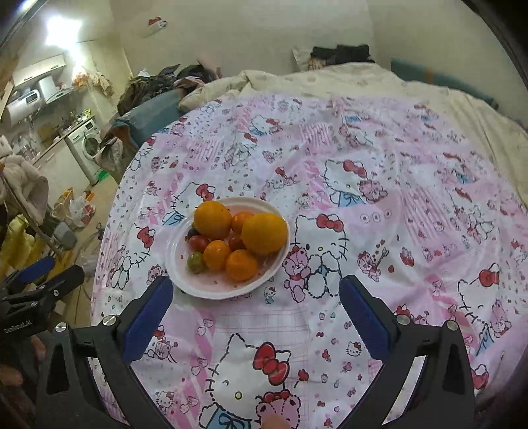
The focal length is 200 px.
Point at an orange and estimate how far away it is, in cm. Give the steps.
Location: (264, 233)
Opposite edges: (241, 231), (287, 236)
Size in pixels = sqrt((287 - 241)^2 + (236 - 231)^2) = 46 px
Actual size ≈ 6.3 cm
Depth = focal length * actual size / size in pixels = 200 * 6.3 / 46 = 27.4 cm
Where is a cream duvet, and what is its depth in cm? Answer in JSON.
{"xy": [363, 79], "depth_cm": 83.3}
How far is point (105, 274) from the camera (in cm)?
31.6
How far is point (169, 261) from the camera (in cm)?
29.4
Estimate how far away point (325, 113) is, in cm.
51.2
